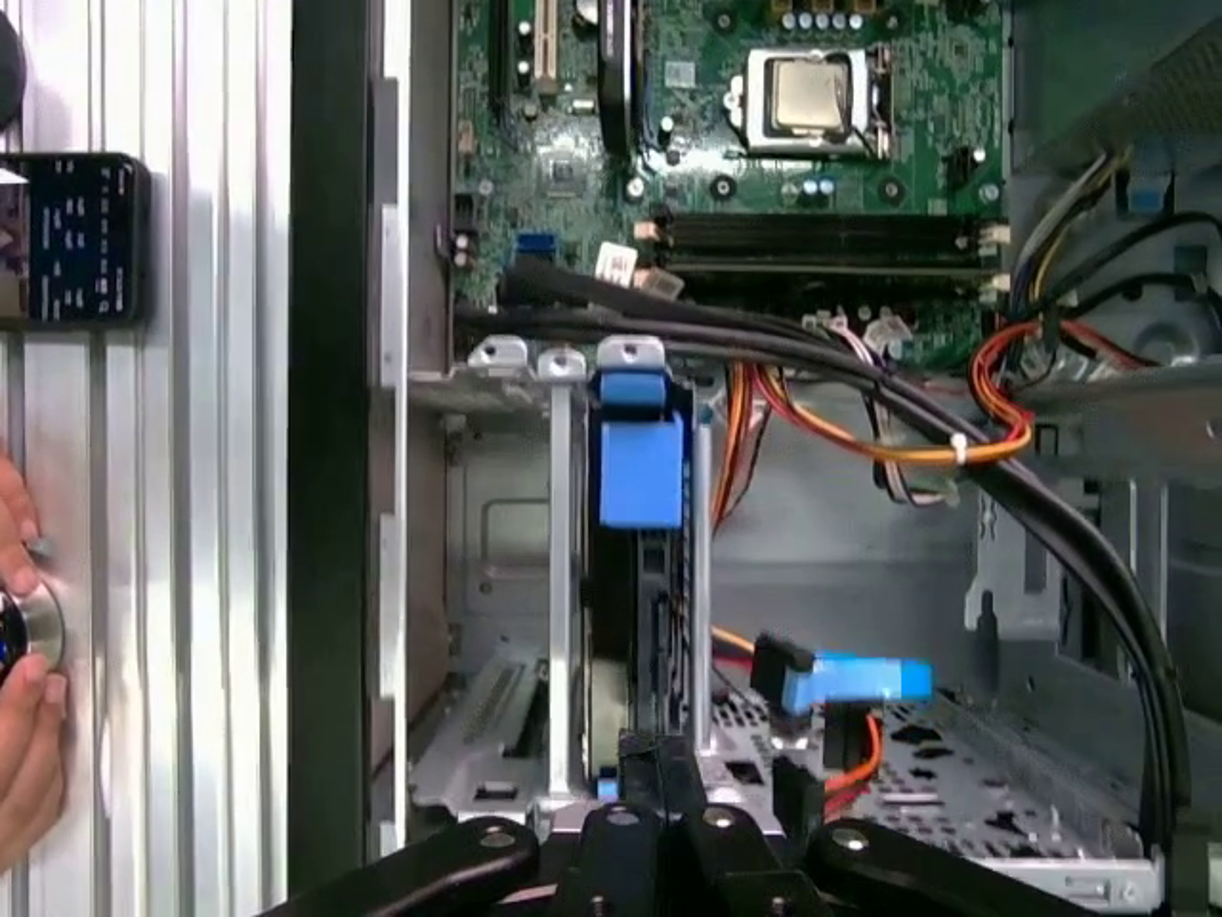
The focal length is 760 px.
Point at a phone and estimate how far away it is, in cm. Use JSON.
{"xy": [73, 209], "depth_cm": 33.8}
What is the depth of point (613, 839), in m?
0.10
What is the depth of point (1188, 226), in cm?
34.1
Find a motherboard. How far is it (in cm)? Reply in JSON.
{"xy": [791, 157], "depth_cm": 33.1}
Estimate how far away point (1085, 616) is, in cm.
33.4
